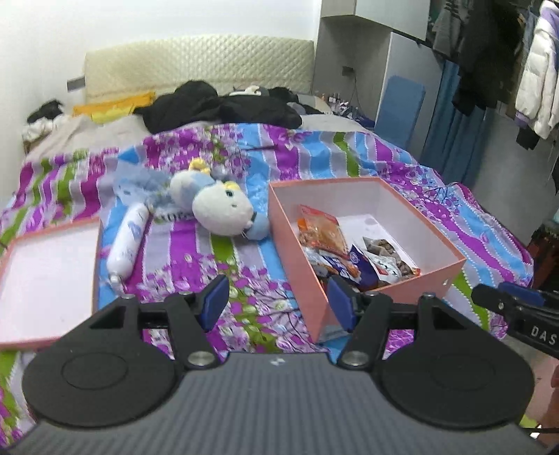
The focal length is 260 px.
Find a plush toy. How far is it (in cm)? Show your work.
Pixel: (220, 206)
Opposite edges: (203, 226), (237, 184)
Size in the image = √((237 − 203)² + (226 − 184)²) = 54 px
Actual size ≈ 11.8 cm
Depth = focal length × actual size ÷ size in the image = 260 × 11.8 ÷ 54 = 56.8 cm
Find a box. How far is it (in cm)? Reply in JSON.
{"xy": [367, 207], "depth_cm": 71.5}
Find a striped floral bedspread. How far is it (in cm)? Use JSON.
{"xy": [179, 256], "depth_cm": 53.0}
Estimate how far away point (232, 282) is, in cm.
49.3
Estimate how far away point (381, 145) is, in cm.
98.7
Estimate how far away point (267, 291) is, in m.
0.486
